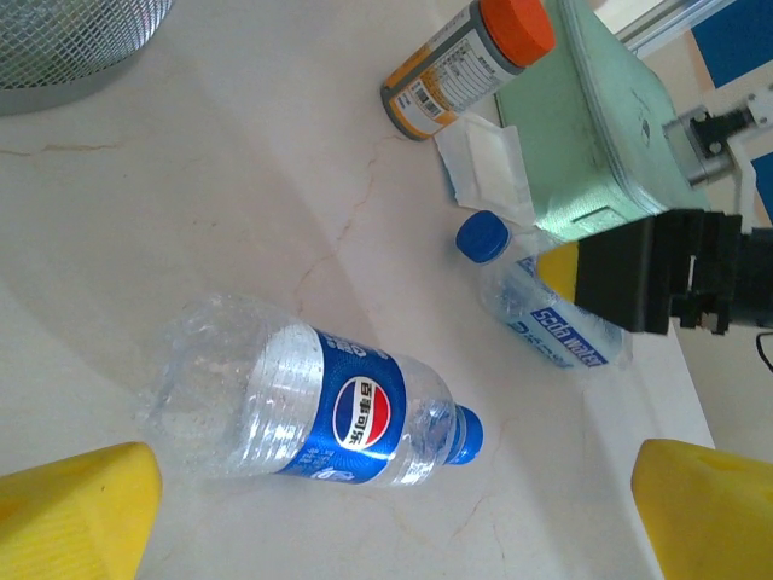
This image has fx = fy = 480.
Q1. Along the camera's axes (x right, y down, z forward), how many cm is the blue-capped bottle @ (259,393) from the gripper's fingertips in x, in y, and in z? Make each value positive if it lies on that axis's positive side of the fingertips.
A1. -4.2, -0.2, 5.6

